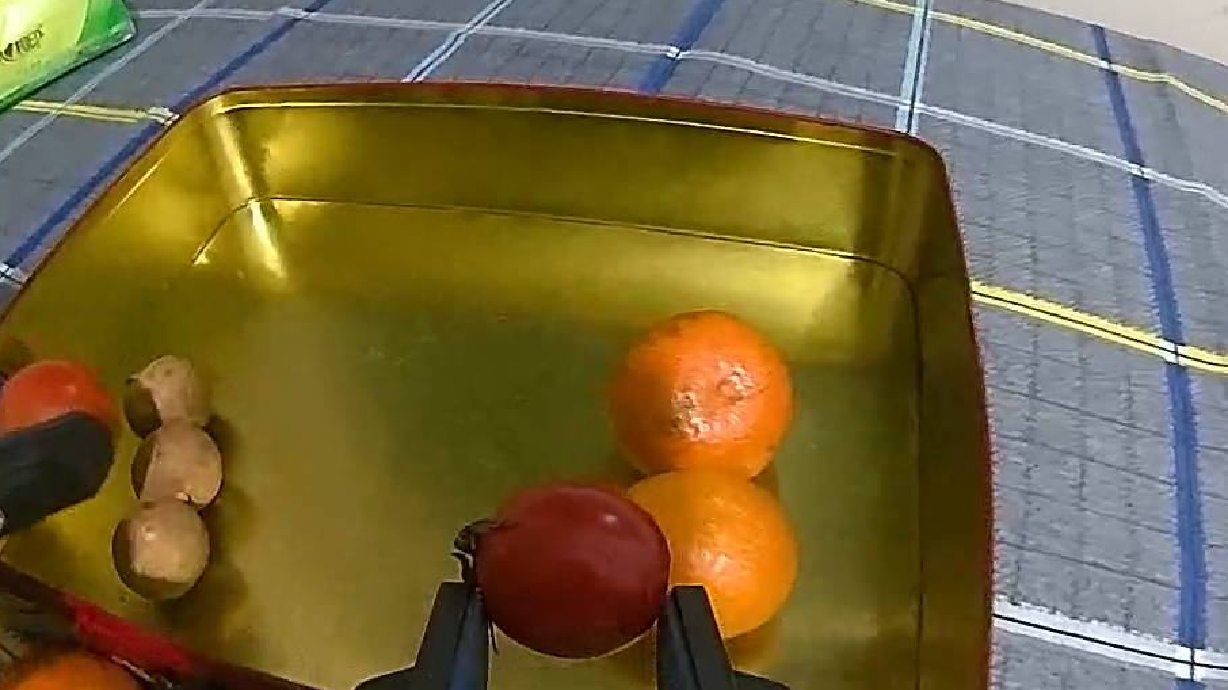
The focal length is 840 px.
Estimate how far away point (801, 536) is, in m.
0.19
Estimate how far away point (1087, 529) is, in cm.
18.1
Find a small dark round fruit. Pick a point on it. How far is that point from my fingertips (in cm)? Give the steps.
Where the fingertips would meet: at (577, 627), depth ≈ 12.9 cm
Small dark round fruit: at (569, 563), depth ≈ 11.1 cm
Ahead = object depth - fingertip depth = 11.1 - 12.9 = -1.8 cm
Right of the fingertips ≈ -0.1 cm
Down from the fingertips ≈ -1.4 cm
Total distance = √(ahead² + right² + down²) = √((-1.8)² + (-0.1)² + (-1.4)²) = 2.3 cm
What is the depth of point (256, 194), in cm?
28.2
